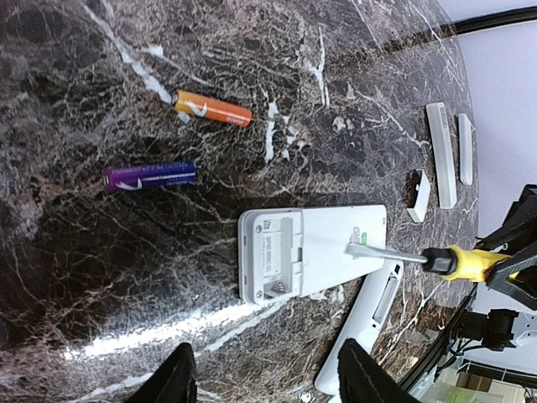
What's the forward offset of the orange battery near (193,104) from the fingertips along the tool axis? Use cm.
7.8 centimeters
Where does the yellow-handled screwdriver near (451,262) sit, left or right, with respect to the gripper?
Right
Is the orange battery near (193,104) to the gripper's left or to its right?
Left
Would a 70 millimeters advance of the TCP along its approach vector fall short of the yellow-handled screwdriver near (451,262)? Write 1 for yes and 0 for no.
0
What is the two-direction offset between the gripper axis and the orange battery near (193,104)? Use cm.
3.6 centimeters to the left, 7.7 centimeters up
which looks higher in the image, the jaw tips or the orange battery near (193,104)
The orange battery near (193,104)
